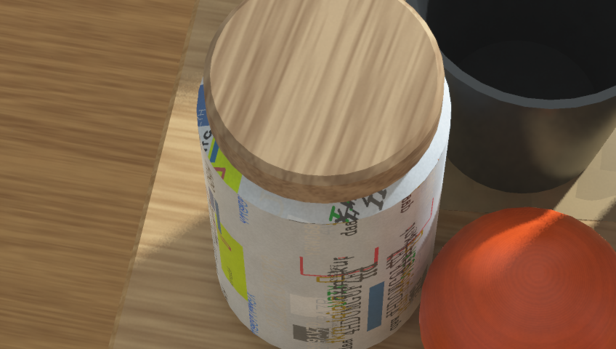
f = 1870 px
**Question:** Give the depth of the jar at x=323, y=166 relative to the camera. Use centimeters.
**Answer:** 49.2 cm from the camera.

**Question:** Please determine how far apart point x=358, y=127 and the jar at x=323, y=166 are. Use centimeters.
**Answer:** I get 1.5 cm.

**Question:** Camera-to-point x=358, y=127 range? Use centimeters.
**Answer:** Its depth is about 49.7 cm.

